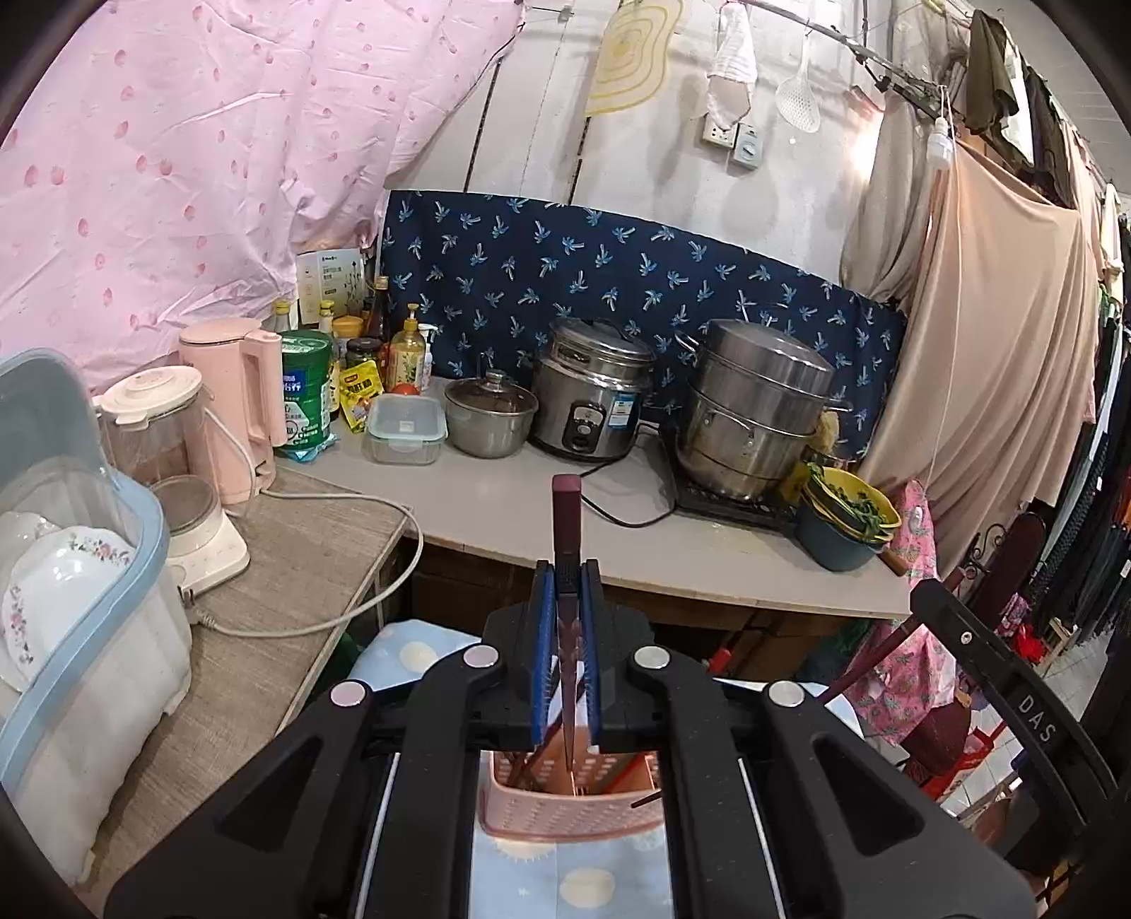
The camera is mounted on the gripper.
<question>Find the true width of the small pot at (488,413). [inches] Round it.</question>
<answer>7 in</answer>
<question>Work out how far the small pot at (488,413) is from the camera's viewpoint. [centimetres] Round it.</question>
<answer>79 cm</answer>
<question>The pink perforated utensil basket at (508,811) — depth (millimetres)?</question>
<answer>253 mm</answer>
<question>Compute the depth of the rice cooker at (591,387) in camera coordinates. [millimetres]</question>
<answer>821 mm</answer>
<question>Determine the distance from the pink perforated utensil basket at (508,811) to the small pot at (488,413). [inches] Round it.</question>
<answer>26 in</answer>
